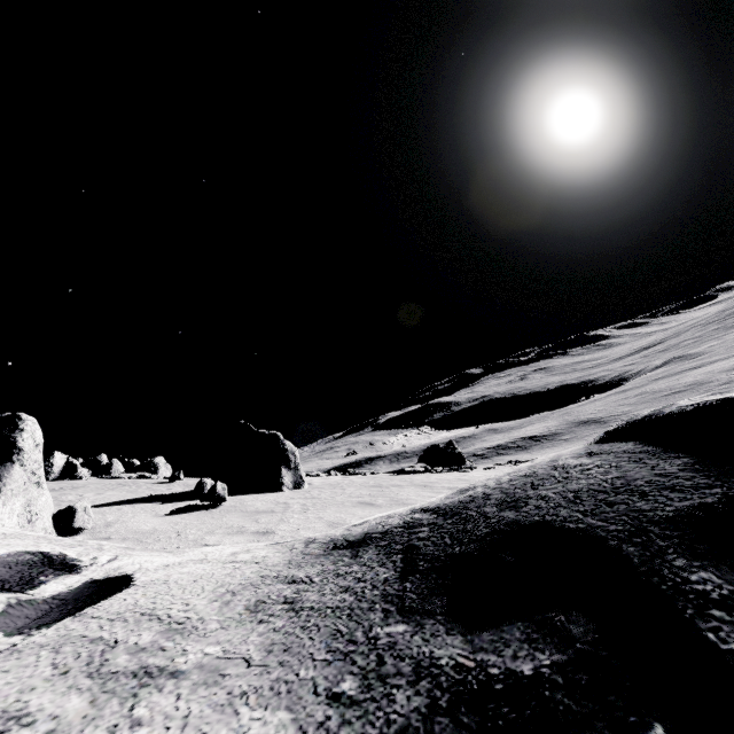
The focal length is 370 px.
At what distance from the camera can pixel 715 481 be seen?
8.35ft

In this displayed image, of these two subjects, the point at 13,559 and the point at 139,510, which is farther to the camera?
the point at 139,510

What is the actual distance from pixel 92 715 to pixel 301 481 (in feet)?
41.3

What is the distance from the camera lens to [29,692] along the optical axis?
5.96 ft

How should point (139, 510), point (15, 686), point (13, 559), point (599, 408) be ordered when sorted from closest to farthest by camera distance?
1. point (15, 686)
2. point (13, 559)
3. point (139, 510)
4. point (599, 408)

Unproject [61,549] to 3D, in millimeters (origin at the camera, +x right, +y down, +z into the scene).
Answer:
(-3094, 1852, 3715)

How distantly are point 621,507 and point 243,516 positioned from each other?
8010 mm

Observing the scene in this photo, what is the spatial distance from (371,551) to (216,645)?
134 centimetres

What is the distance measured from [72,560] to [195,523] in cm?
476

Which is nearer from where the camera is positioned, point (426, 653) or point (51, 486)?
point (426, 653)

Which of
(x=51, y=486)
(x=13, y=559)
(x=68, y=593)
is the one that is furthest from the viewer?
(x=51, y=486)

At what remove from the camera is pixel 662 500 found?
2.51m

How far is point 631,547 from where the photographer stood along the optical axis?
2.21m

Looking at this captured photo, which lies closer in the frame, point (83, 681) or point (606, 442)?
point (83, 681)

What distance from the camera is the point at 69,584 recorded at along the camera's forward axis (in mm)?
3180

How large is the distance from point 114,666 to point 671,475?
3853 mm

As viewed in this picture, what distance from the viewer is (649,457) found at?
10.4ft

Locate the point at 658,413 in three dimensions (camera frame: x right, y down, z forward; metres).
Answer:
(3.01, 0.48, 3.78)

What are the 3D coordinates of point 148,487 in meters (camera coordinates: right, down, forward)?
(-8.71, 4.82, 14.63)

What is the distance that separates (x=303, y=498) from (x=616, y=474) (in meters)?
9.43

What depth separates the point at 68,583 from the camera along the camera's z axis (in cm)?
319

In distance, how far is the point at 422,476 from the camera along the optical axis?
1662 cm

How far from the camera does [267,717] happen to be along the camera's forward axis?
5.70 ft
